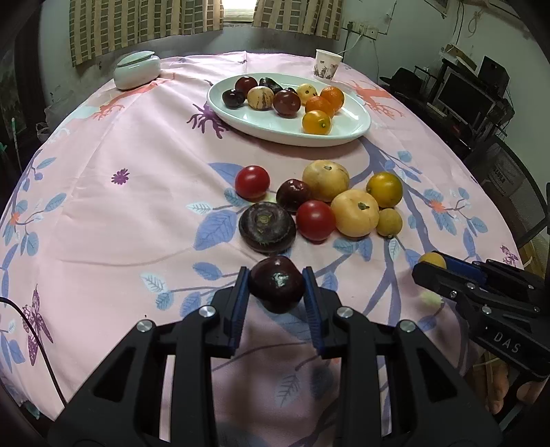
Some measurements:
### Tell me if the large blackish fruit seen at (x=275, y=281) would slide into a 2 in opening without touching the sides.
Yes

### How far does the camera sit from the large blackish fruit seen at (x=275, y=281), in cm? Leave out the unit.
10.5

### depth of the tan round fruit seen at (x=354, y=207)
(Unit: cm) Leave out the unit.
16.7

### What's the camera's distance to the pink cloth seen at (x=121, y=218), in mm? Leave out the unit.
163

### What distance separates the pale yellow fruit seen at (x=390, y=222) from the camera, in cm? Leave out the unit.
17.5

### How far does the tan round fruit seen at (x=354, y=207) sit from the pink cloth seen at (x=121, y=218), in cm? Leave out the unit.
21.2

